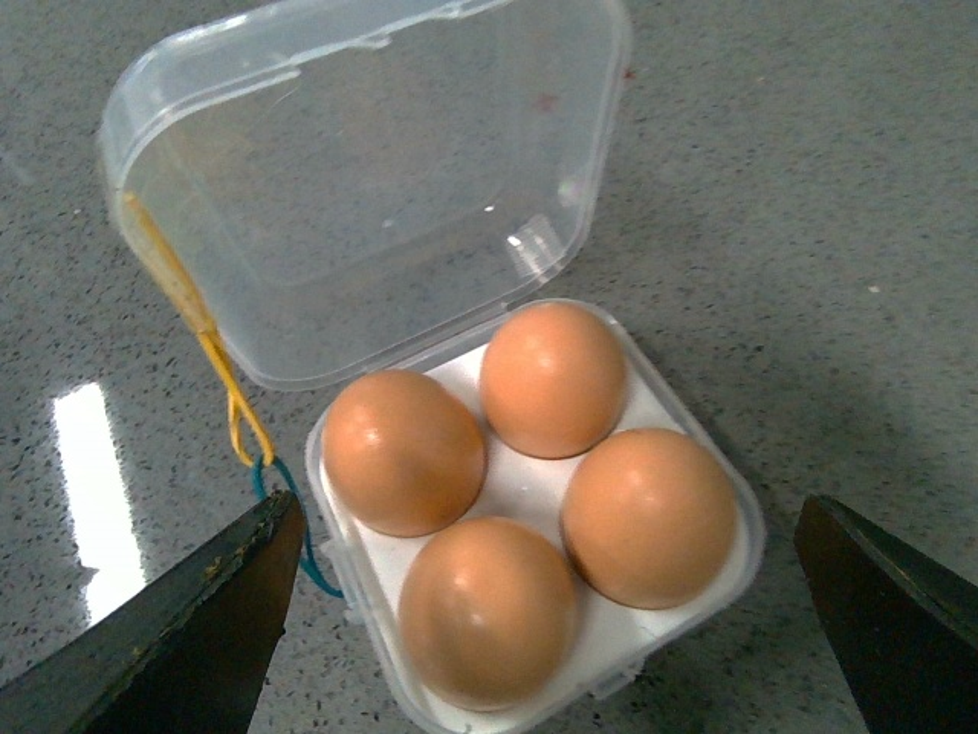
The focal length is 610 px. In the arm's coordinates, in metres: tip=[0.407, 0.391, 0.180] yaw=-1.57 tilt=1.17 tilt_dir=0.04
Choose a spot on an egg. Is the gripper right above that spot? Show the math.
Egg: at (650, 503)
Spot straight below the gripper: (539, 579)
Gap right in the picture: about 0.024 m
Gap up in the picture: about 0.015 m
Picture right, in the arm's axes = (cos(yaw), sin(yaw)) = (cos(-1.57), sin(-1.57)) = (0.001, -1.000)
Picture up, in the arm's axes = (-sin(yaw), cos(yaw)) = (1.000, 0.001)
Move = gap right * picture right + gap up * picture up = 0.024 * (0.001, -1.000) + 0.015 * (1.000, 0.001) = (0.015, -0.024) m
New position = tip + move = (0.407, 0.391) + (0.015, -0.024) = (0.422, 0.367) m
Length of the move = sqrt(0.015^2 + (-0.024)^2) = 0.028 m
Lined up (within 0.02 m)? 0.028 >= 0.02, so no
